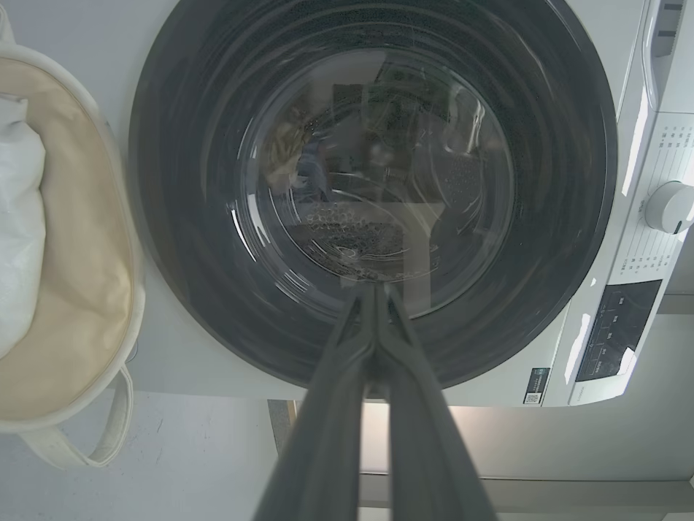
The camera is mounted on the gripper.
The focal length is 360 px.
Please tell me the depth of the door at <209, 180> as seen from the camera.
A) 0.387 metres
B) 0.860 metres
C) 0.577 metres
A)
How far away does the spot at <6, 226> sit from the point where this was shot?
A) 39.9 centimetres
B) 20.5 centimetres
A)
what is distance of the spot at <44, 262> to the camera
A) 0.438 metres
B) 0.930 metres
A)
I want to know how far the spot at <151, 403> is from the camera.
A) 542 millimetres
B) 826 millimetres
B)
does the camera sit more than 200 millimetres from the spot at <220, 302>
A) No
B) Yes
B)
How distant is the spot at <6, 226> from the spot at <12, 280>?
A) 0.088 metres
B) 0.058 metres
B)
